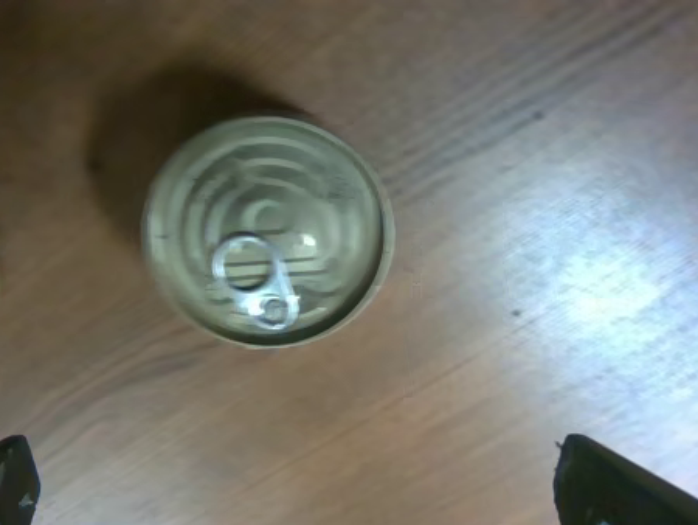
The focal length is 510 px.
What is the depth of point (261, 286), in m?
0.166
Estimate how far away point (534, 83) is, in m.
0.173
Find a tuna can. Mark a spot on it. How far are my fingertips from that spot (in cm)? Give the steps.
Where the fingertips would meet: at (298, 463), depth ≈ 9.5 cm
Tuna can: at (267, 235), depth ≈ 16.0 cm
Ahead = object depth − fingertip depth = 16.0 − 9.5 = 6.5 cm
Right of the fingertips ≈ -1.0 cm
Down from the fingertips ≈ -4.8 cm
Straight-line distance = √(ahead² + right² + down²) = √(6.5² + (-1.0)² + (-4.8)²) = 8.1 cm
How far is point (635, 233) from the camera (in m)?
0.200
